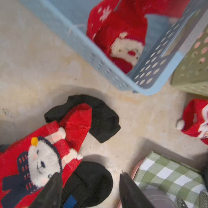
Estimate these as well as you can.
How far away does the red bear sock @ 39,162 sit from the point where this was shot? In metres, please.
0.154 meters.
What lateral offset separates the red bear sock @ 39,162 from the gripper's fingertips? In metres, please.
0.064 meters to the left.
